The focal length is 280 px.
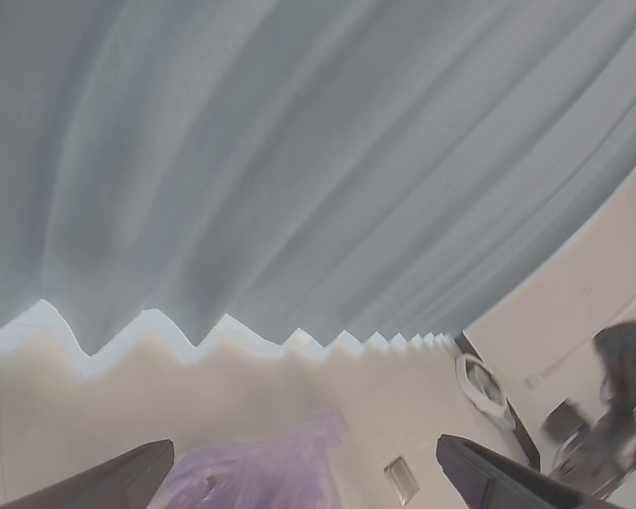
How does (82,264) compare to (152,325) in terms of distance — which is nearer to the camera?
(82,264)

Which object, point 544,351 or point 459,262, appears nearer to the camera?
point 459,262

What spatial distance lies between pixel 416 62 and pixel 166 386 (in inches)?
25.30

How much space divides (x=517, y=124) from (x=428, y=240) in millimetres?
326

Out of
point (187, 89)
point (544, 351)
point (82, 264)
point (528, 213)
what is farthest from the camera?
point (544, 351)

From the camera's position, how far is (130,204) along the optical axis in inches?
9.31

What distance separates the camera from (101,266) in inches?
10.21

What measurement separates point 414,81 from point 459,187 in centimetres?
34.6

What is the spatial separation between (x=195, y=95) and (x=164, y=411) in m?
0.487

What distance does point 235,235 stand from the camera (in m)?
0.405

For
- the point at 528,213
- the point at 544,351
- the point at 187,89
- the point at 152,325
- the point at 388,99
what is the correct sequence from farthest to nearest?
the point at 544,351 > the point at 528,213 > the point at 152,325 > the point at 388,99 > the point at 187,89

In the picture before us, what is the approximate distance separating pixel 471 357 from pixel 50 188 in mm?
1972

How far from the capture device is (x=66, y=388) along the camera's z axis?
317 millimetres

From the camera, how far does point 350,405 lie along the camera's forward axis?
2.497 ft

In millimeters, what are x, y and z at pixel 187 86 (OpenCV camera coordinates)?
(-100, -137, 199)

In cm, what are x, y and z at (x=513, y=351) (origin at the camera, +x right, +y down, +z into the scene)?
(124.4, 56.3, 151.7)

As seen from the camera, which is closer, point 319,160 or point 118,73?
point 118,73

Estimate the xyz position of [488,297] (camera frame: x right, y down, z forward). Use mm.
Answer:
(936, 206, 1415)

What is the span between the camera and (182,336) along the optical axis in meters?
0.479

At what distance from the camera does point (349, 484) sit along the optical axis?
1.749 feet

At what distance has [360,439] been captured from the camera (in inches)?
26.81

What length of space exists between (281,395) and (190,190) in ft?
1.707

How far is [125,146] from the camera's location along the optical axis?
0.212 metres
